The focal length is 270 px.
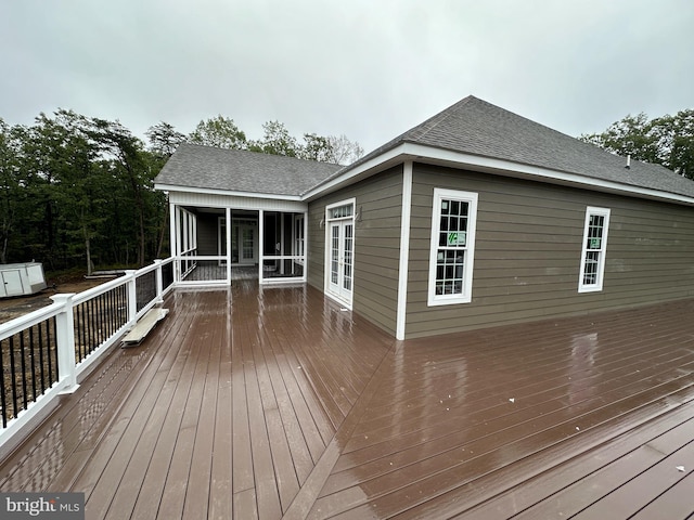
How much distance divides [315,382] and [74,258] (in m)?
20.8

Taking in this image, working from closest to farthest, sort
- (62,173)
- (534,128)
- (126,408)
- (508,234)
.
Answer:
(126,408) < (508,234) < (534,128) < (62,173)

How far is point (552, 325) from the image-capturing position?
4.82 m

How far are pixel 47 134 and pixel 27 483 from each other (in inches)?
725

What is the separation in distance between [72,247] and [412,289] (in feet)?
60.6

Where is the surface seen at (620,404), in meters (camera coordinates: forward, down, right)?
(2.49, 1.34, 2.53)

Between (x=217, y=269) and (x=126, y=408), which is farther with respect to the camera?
(x=217, y=269)

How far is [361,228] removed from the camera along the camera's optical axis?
512 centimetres

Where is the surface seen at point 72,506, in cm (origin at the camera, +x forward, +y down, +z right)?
(140, 128, -143)

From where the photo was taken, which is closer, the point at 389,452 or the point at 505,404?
the point at 389,452

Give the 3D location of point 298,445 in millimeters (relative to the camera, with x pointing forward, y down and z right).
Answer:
(1882, 1295, -336)

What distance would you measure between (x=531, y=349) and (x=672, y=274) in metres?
6.64

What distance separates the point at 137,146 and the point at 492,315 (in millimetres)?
18928

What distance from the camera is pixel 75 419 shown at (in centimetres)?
211

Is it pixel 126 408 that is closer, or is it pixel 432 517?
pixel 432 517

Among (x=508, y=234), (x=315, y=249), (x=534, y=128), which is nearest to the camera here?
(x=508, y=234)

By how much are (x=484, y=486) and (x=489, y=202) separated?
3.87 m

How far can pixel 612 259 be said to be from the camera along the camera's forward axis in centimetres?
582

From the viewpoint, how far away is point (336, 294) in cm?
643

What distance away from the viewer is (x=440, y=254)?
4.17m

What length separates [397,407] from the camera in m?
2.39

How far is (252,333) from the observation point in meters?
4.14

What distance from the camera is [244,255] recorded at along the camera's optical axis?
12.6 m
